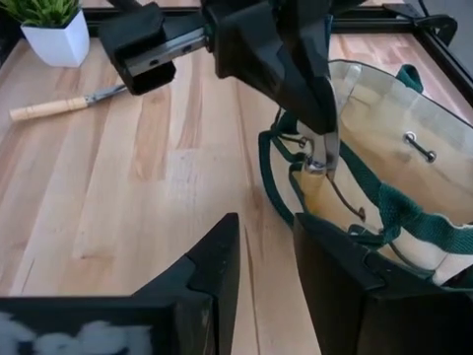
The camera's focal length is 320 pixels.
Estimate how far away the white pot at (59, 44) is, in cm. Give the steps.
Actual size ≈ 8.1 cm
Edges: (33, 50), (88, 36)
Apparent size = sqrt((88 - 33)^2 + (50 - 36)^2) = 57 px
Depth = focal length * actual size / apparent size = 320 * 8.1 / 57 = 45.5 cm
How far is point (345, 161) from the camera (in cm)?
21.4
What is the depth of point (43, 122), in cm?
42.3
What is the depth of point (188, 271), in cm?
6.6
